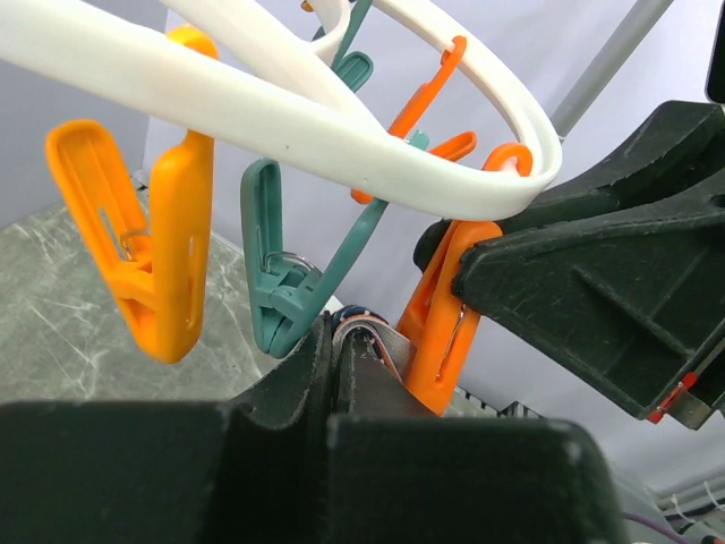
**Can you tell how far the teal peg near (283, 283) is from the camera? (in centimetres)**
Around 12.5 cm

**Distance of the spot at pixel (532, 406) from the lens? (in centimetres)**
Around 71.3 cm

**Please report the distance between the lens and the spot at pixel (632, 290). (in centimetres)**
Around 12.3 cm

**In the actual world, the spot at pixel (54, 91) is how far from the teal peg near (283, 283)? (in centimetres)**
Around 52.2 cm

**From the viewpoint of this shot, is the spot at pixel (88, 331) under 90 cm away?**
Yes

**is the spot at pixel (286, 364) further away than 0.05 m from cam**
Yes

